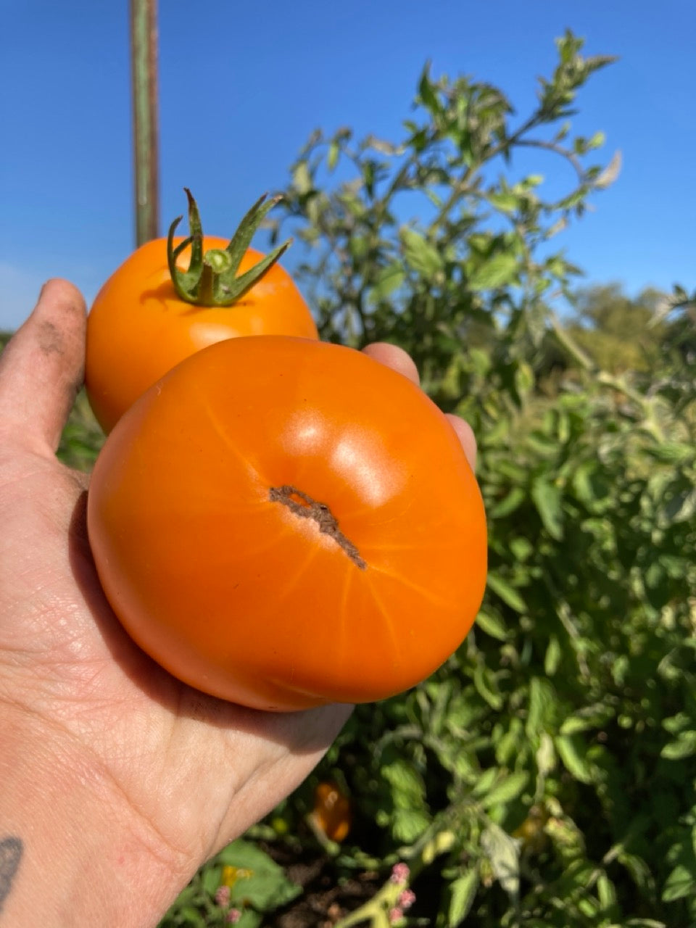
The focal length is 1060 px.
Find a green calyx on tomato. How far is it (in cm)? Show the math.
Position in the image: (217, 261)
Opposite edges: (176, 291), (280, 198)
Apparent size = √((280 − 176)² + (291 − 198)²) = 140 px
Actual size ≈ 4.0 cm
Distance = focal length × actual size / apparent size = 1060 × 4.0 / 140 = 30.3 cm
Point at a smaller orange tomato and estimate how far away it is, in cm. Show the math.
Position in the image: (183, 310)
Opposite edges: (86, 364), (288, 243)
Apparent size = √((288 − 86)² + (364 − 243)²) = 235 px
Actual size ≈ 6.9 cm
Distance = focal length × actual size / apparent size = 1060 × 6.9 / 235 = 31.1 cm
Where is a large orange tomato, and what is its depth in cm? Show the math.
Position in the image: (288, 525)
Opposite edges: (102, 450), (478, 603)
Apparent size = √((478 − 102)² + (603 − 450)²) = 406 px
Actual size ≈ 9.6 cm
Distance = focal length × actual size / apparent size = 1060 × 9.6 / 406 = 25.1 cm
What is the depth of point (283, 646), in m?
0.249
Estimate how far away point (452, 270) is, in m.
0.402
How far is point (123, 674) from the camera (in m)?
0.300
